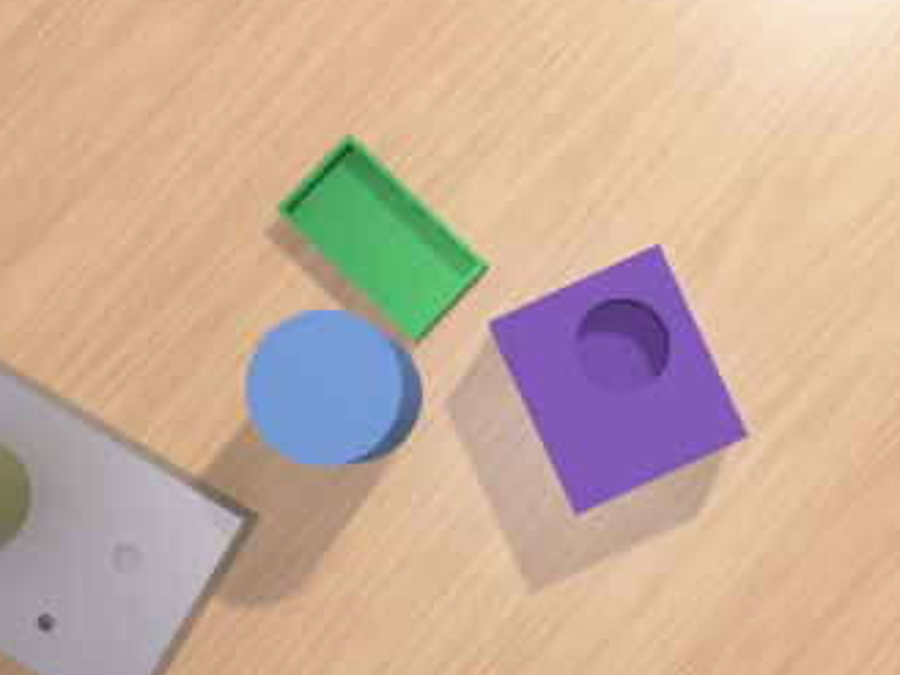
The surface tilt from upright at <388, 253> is 90°.
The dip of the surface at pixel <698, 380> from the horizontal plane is 0°.
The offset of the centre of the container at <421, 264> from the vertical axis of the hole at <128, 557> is 164 millimetres.
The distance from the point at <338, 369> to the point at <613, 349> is 117 millimetres.
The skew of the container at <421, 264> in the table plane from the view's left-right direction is 44°.
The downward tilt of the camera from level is 84°.
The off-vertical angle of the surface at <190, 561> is 90°.
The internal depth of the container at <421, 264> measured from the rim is 13 millimetres.
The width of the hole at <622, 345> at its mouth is 37 millimetres.
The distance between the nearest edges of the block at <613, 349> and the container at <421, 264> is 20 millimetres.
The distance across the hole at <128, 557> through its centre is 11 millimetres.
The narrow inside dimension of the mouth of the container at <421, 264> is 38 millimetres.
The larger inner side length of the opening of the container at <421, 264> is 74 millimetres.
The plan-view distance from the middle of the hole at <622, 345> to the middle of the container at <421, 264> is 109 millimetres.
